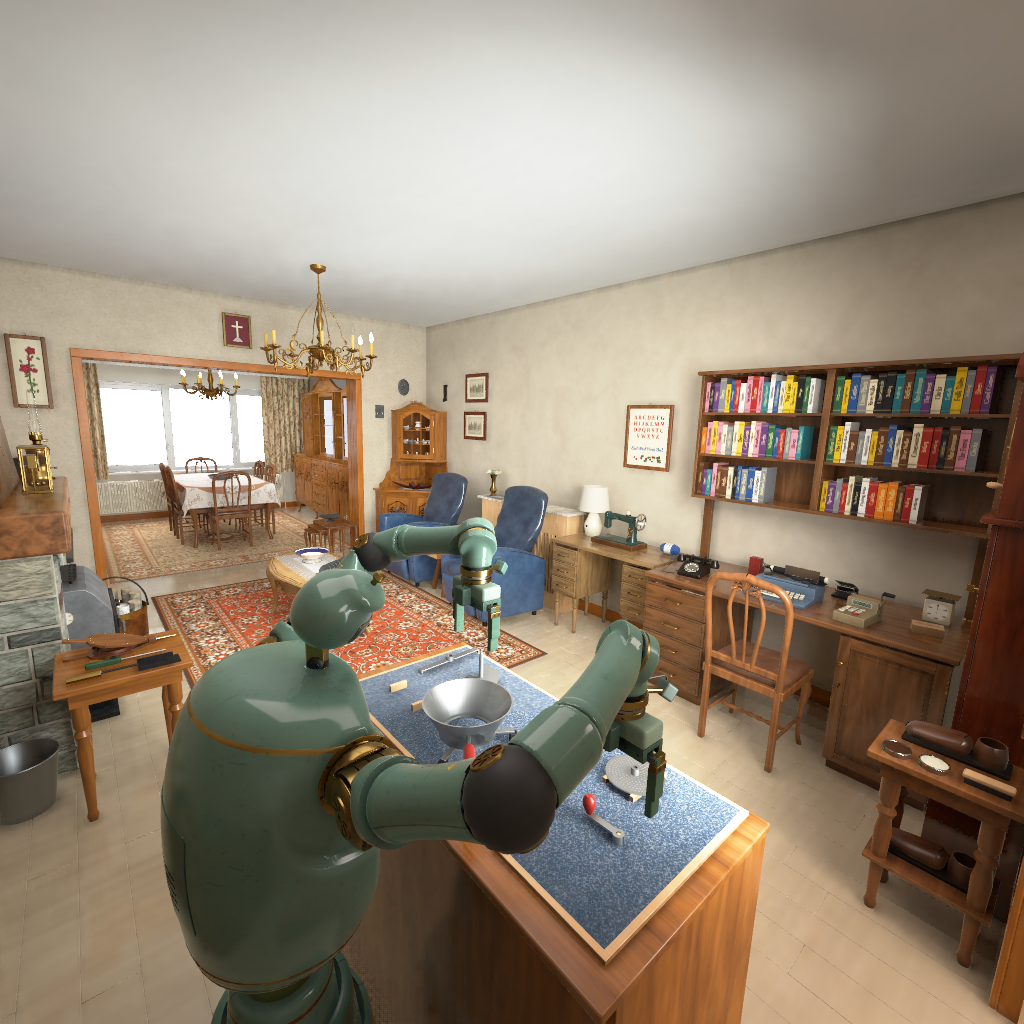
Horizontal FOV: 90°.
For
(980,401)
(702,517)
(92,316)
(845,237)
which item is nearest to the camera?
(980,401)

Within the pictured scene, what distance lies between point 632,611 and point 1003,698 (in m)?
2.042

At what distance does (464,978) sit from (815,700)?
2987mm

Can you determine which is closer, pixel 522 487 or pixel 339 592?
pixel 339 592

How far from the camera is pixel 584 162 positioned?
218.0 cm

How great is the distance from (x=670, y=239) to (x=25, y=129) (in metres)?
3.097

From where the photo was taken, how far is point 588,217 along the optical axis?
9.055 feet

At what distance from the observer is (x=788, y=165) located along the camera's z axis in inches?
84.81

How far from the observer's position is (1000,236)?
2394 mm

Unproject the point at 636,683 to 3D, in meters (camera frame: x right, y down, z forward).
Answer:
(0.171, 0.235, 0.693)

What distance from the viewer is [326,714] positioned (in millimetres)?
745

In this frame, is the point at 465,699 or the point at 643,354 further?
the point at 643,354

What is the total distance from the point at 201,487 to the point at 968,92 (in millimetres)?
7155

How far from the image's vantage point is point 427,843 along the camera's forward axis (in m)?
1.073

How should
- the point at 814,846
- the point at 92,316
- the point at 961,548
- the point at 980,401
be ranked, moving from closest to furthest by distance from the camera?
the point at 814,846, the point at 980,401, the point at 961,548, the point at 92,316

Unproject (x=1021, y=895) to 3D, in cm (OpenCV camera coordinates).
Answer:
(145.3, 109.4, 144.2)

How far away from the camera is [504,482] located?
534.3 cm

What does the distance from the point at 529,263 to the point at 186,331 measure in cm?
328.1

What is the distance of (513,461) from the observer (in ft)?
17.066

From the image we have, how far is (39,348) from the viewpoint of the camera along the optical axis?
401.7 centimetres

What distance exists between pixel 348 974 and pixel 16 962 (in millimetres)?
1431

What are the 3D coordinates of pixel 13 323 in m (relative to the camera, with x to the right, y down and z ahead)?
(-3.856, -1.458, 3.911)

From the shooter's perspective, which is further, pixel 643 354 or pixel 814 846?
pixel 643 354
